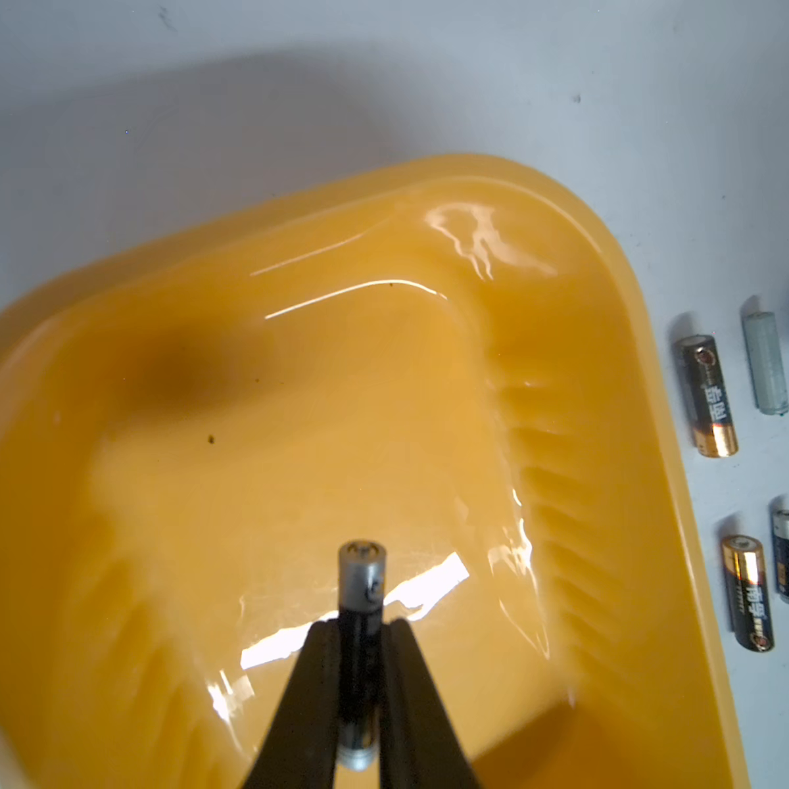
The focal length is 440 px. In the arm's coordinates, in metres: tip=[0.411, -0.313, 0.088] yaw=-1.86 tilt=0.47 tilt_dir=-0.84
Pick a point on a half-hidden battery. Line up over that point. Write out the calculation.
Half-hidden battery: pixel (359, 576)
Spot straight below the gripper: (363, 637)
Gap right in the image ~ -0.003 m
Gap up in the image ~ 0.017 m
Image right, in the arm's axes = (cos(yaw), sin(yaw)) = (cos(-1.86), sin(-1.86)) = (-0.285, -0.958)
Image up, in the arm's axes = (-sin(yaw), cos(yaw)) = (0.958, -0.285)
Move = gap right * image right + gap up * image up = -0.003 * (-0.285, -0.958) + 0.017 * (0.958, -0.285) = (0.017, -0.002) m
New position = tip + move = (0.411, -0.313) + (0.017, -0.002) = (0.428, -0.315) m
Distance to move = sqrt(0.017**2 + (-0.002)**2) = 0.017 m
Lined up already (within 0.02 m)? 0.017 < 0.02, so yes
